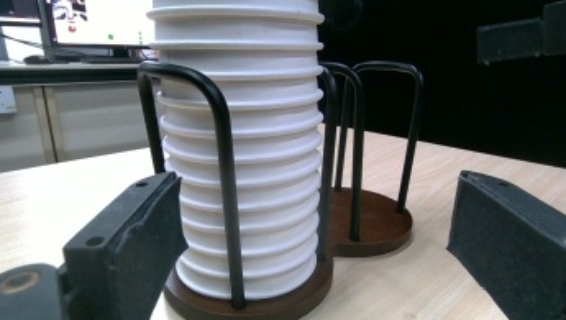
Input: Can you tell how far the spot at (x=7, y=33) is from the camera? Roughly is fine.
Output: I'd estimate 148 centimeters.
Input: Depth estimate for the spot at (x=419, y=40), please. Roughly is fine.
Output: Estimated at 106 centimeters.
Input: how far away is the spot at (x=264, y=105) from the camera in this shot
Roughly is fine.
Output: I'd say 16 centimeters.
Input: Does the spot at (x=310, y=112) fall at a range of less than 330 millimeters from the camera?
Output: yes
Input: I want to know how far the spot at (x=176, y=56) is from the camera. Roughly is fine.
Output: The spot at (x=176, y=56) sits about 16 centimeters away.
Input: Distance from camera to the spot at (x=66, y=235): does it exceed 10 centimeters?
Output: yes
